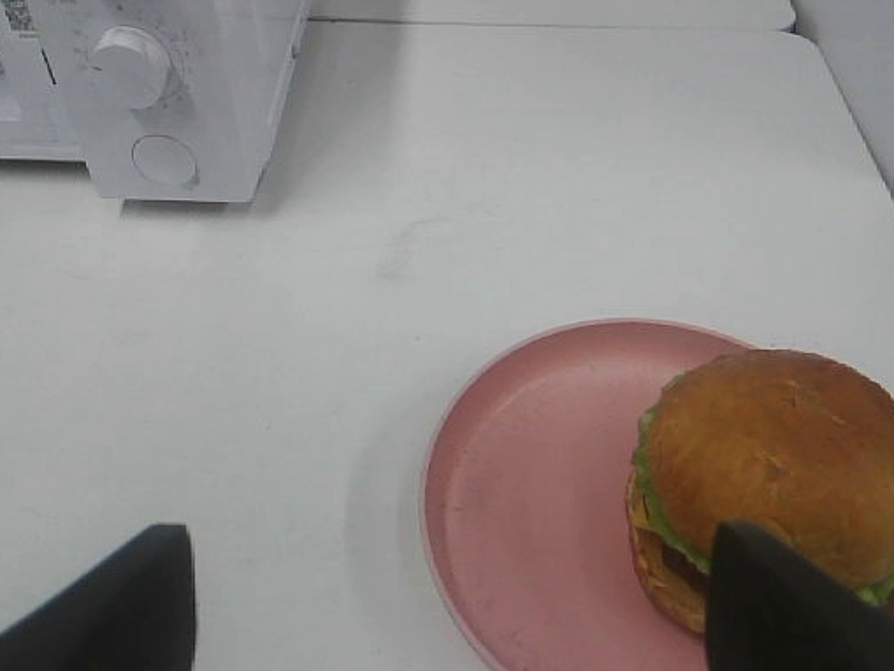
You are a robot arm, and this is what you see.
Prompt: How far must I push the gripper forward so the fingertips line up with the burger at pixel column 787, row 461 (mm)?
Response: 152 millimeters

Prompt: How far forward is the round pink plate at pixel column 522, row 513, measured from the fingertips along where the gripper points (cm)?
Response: 23 centimeters

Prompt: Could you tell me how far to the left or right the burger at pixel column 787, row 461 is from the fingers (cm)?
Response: right 11 centimeters

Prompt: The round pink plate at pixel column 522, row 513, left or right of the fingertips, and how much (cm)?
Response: right 4 centimeters

